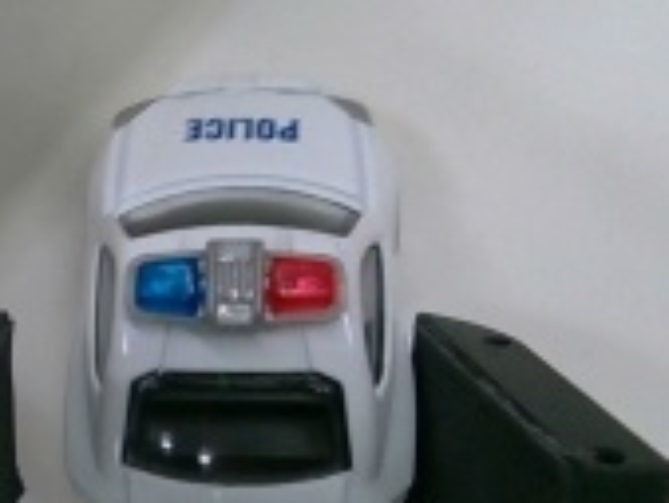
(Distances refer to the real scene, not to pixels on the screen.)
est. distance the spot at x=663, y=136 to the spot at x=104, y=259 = 8.7 centimetres.
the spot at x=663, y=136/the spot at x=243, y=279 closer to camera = The spot at x=243, y=279.
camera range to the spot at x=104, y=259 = 9.2 centimetres.
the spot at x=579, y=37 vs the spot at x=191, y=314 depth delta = 5.4 centimetres.
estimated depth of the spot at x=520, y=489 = 7.7 centimetres.
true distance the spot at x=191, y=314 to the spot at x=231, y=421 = 1.2 centimetres.
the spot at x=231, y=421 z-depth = 8.8 centimetres.
